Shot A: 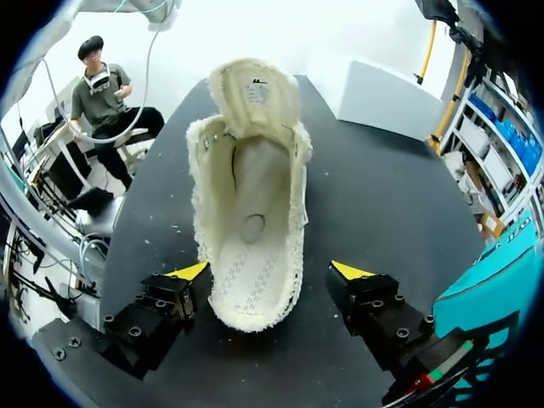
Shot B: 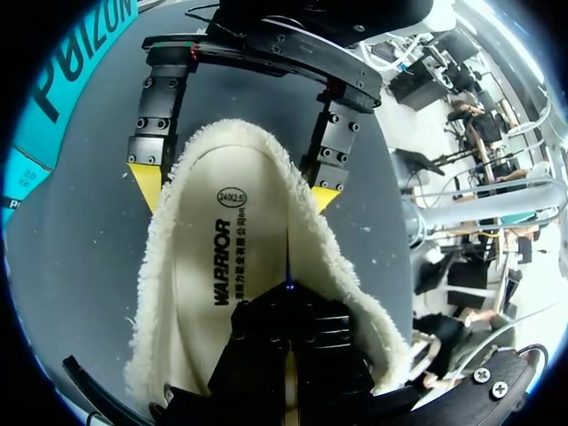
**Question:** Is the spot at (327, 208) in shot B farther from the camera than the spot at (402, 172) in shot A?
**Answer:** no

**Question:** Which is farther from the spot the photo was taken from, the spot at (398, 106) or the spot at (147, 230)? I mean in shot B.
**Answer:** the spot at (398, 106)

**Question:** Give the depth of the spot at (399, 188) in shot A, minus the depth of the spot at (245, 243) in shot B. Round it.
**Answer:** 5in

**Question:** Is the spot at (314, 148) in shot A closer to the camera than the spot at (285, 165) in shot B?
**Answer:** no

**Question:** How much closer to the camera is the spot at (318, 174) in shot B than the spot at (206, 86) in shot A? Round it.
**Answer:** 14in

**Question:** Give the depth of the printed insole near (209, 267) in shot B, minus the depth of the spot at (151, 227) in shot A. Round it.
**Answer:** -3in

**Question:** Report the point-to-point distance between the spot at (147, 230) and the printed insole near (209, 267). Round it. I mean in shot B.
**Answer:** about 2in

